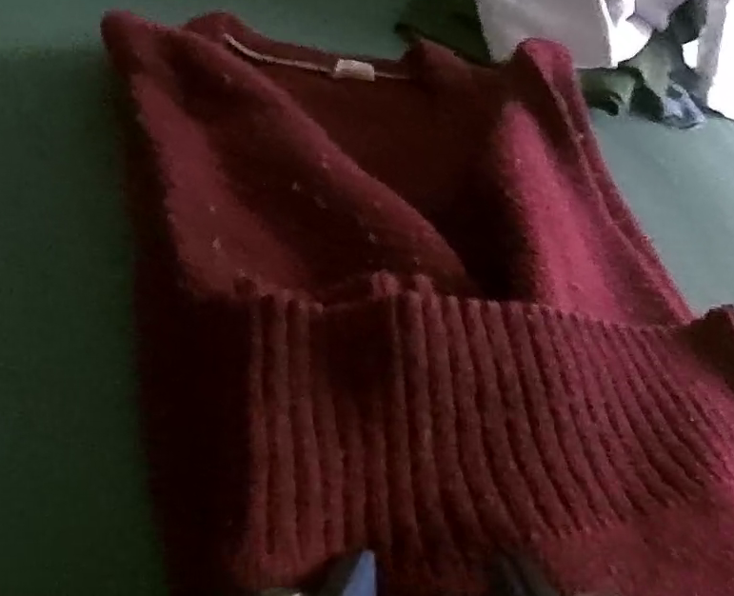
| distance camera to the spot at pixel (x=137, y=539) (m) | 0.169 |
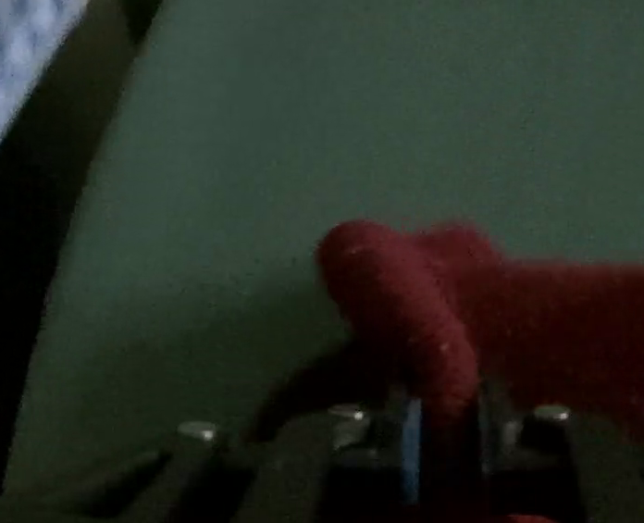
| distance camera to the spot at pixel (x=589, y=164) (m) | 0.239 |
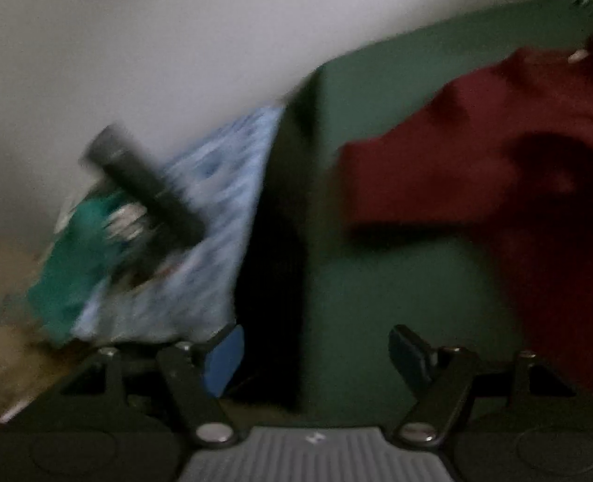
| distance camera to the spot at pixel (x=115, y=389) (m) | 0.069 |
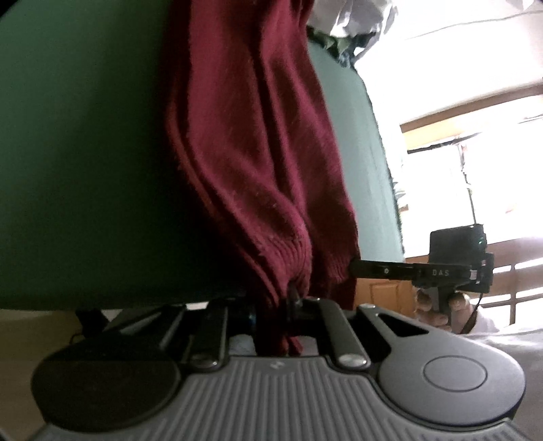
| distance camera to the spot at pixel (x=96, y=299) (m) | 0.108 |
